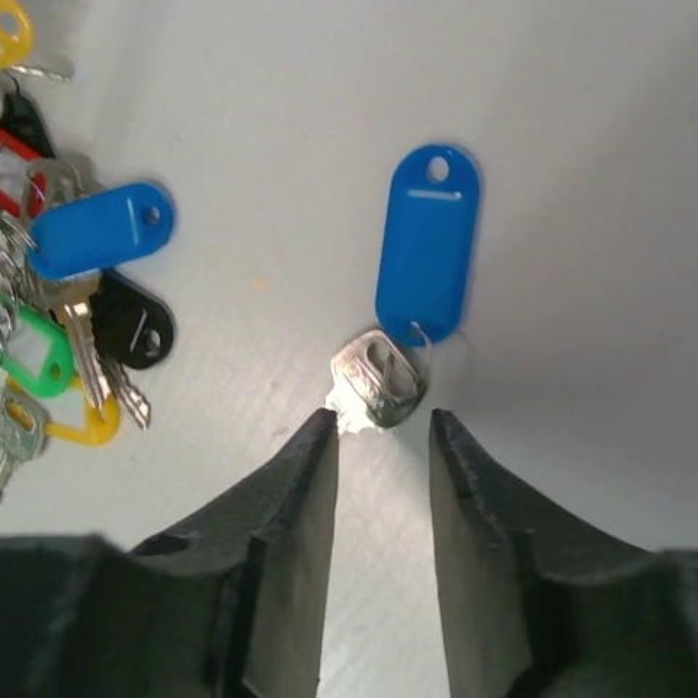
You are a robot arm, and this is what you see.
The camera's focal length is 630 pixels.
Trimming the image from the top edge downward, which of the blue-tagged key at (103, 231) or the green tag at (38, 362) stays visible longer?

the green tag

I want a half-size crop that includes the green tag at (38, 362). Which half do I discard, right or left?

right

